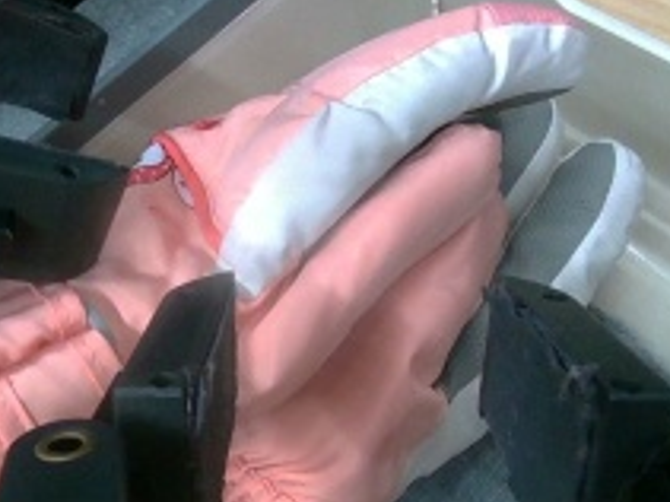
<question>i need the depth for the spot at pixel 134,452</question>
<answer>Approximately 70 millimeters.</answer>
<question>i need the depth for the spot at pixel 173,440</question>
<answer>Approximately 70 millimeters.</answer>
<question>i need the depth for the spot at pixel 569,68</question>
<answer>Approximately 165 millimeters.</answer>
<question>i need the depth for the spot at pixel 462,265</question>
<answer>Approximately 161 millimeters.</answer>
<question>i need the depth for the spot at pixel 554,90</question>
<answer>Approximately 166 millimeters.</answer>
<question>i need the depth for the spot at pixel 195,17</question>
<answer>Approximately 208 millimeters.</answer>
